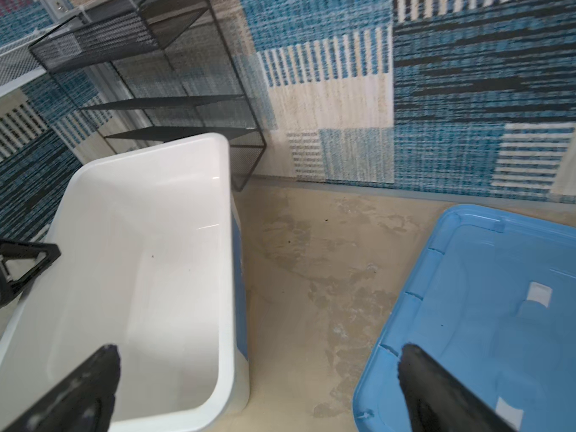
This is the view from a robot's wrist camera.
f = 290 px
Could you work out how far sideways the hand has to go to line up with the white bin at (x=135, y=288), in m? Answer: I'd say 0.192 metres left.
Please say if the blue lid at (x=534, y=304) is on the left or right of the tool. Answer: Easy: right.
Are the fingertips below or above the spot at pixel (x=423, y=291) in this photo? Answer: The fingertips appear below the spot at pixel (x=423, y=291) in the photo.
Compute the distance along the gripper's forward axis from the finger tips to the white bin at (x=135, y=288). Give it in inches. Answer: 11.3 inches forward.
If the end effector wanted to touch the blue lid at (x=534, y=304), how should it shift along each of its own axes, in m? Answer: Go 0.313 metres right, 0.156 metres down and 0.175 metres forward.
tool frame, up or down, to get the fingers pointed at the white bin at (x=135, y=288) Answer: The gripper should go down.
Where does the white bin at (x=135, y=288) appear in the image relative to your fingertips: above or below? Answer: The white bin at (x=135, y=288) appears above the fingertips in the image.
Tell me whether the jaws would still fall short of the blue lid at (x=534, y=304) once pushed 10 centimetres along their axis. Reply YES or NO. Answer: YES
